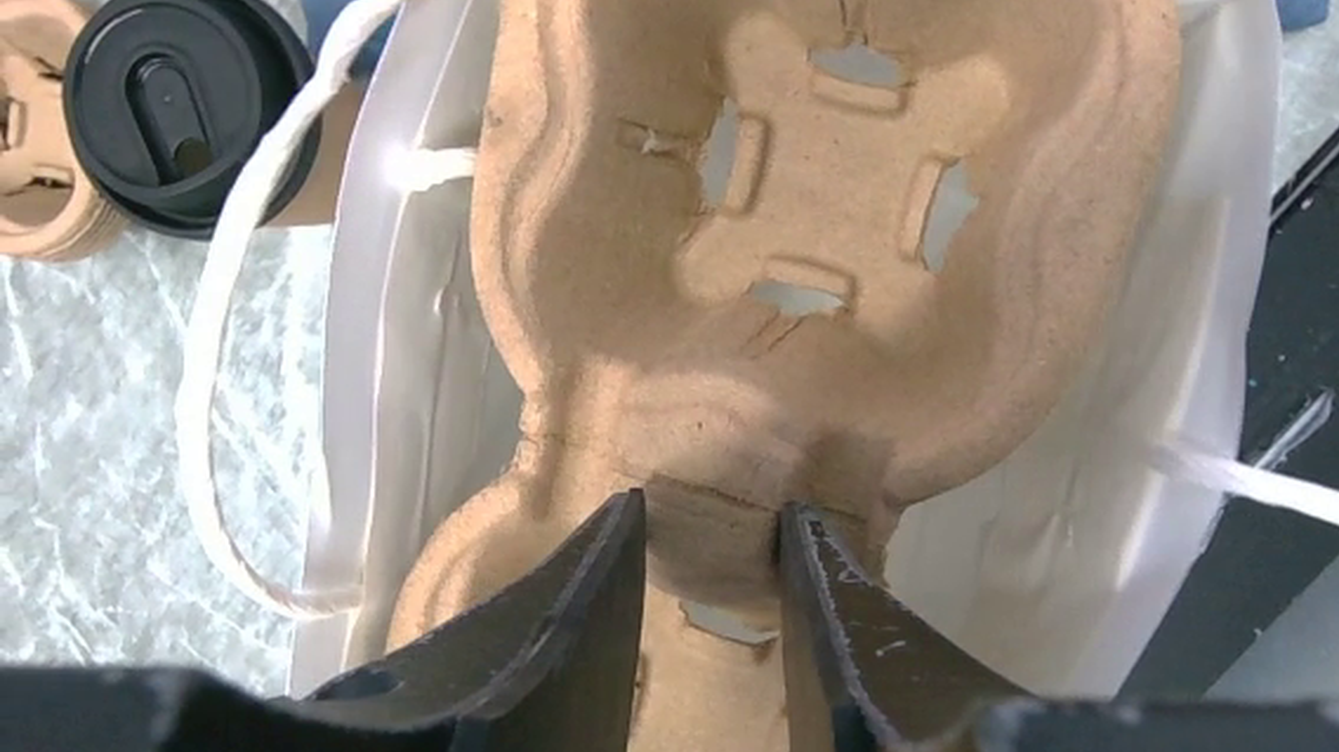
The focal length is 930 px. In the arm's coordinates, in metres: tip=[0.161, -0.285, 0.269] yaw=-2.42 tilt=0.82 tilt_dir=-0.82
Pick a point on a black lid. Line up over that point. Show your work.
Black lid: at (185, 67)
Spot straight below the gripper: (716, 514)
Gap right in the picture ≈ -0.191 m
Gap up in the picture ≈ 0.120 m
Picture right, in the arm's axes = (cos(yaw), sin(yaw)) = (cos(-2.42), sin(-2.42)) = (-0.751, -0.661)
Picture up, in the arm's axes = (-sin(yaw), cos(yaw)) = (0.661, -0.751)
Move = gap right × picture right + gap up × picture up = -0.191 × (-0.751, -0.661) + 0.120 × (0.661, -0.751) = (0.223, 0.036) m
Goal = tip + move = (0.161, -0.285) + (0.223, 0.036) = (0.384, -0.249) m
Distance to move = √(0.223² + 0.036²) = 0.226 m
Lined up already (within 0.02 m)? 0.226 ≥ 0.02, so no
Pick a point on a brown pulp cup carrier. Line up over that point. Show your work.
Brown pulp cup carrier: at (55, 215)
Spot straight below the gripper: (716, 514)
Gap right in the picture ≈ -0.286 m
Gap up in the picture ≈ 0.079 m
Picture right, in the arm's axes = (cos(yaw), sin(yaw)) = (cos(-2.42), sin(-2.42)) = (-0.751, -0.661)
Picture up, in the arm's axes = (-sin(yaw), cos(yaw)) = (0.661, -0.751)
Move = gap right × picture right + gap up × picture up = -0.286 × (-0.751, -0.661) + 0.079 × (0.661, -0.751) = (0.267, 0.130) m
Goal = tip + move = (0.161, -0.285) + (0.267, 0.130) = (0.428, -0.155) m
Distance to move = √(0.267² + 0.130²) = 0.297 m
Lined up already (within 0.02 m)? 0.297 ≥ 0.02, so no
